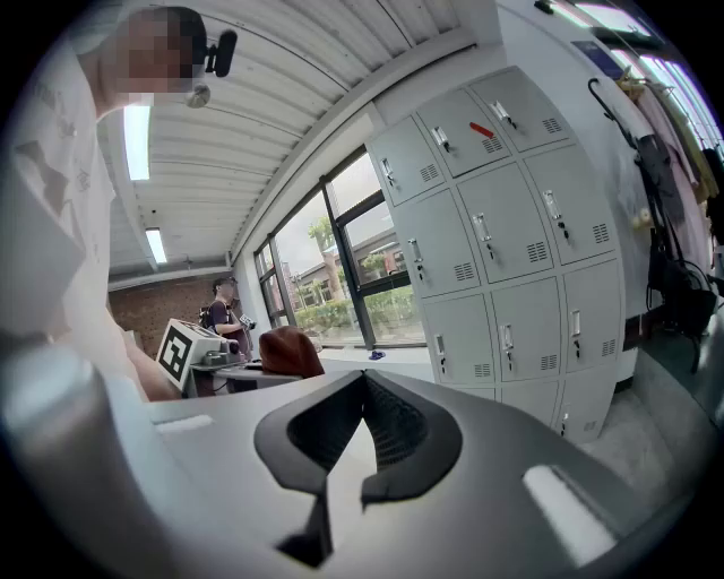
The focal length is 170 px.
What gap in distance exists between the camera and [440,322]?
2.355ft

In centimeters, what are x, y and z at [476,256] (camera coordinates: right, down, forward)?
(44.3, -12.4, 58.5)

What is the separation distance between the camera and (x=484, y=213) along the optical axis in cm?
53.7

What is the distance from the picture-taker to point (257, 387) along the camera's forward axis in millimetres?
148

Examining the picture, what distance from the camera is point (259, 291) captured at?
377.2cm

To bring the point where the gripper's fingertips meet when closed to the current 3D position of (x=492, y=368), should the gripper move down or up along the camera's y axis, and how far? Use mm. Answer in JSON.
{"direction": "down", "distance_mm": 290}

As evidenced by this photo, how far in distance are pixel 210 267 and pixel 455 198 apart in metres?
5.32

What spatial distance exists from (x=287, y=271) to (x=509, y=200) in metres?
3.21

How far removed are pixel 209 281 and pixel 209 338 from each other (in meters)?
5.26

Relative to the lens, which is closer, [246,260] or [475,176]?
[475,176]

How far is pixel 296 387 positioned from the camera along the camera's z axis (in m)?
0.09

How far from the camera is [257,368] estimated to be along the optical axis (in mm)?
194

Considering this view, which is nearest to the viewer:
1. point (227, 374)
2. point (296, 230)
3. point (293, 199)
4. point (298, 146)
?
point (227, 374)

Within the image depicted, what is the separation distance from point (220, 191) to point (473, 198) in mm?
3014

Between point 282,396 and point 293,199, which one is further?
point 293,199

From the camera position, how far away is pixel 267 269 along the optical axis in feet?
11.74

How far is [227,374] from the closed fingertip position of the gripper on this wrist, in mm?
151

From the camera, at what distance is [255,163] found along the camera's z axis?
169.9 centimetres

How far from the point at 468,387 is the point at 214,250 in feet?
16.89

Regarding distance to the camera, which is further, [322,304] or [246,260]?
[246,260]

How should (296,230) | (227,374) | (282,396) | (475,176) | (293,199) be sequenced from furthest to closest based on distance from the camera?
1. (296,230)
2. (293,199)
3. (475,176)
4. (227,374)
5. (282,396)

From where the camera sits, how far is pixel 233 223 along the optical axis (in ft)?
9.12

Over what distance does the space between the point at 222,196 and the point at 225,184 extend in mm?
272

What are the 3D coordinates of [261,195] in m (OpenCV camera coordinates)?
(-1.624, -1.507, 2.336)

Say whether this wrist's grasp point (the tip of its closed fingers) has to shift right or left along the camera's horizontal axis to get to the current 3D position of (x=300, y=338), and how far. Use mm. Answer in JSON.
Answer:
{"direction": "left", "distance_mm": 66}

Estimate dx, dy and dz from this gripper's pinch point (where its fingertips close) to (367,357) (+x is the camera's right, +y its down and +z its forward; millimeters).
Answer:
(56, 669, 1584)

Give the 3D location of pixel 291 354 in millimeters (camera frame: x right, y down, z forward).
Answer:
(-78, 73, 172)
